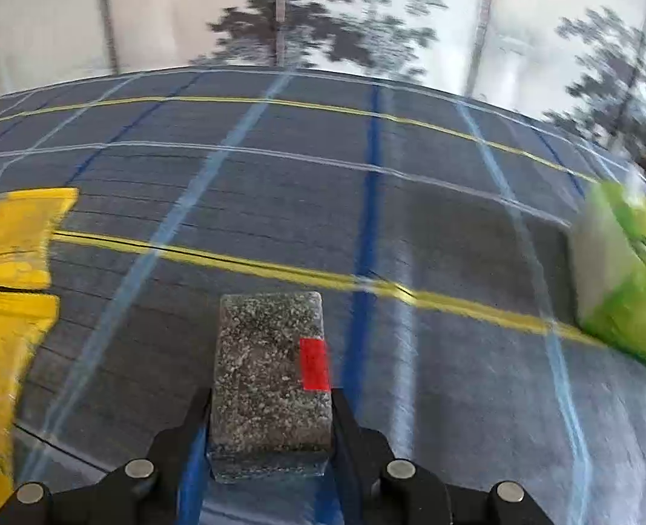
Looking at this photo, what's the depth of the grey speckled snack bar at pixel (270, 366) (cm)? Return JSON.
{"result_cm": 10.5}
Looking at this photo, what's the depth of pixel (278, 438) (cm)? Return JSON.
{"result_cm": 9.0}
Looking at this photo, what's the depth of pixel (75, 290) (cm)? Return JSON.
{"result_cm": 15.0}
Looking at this photo, what's the depth of pixel (376, 381) (cm)? Return JSON.
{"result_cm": 13.4}
Looking at this photo, what's the depth of pixel (339, 159) (cm)? Return JSON.
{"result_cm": 25.3}
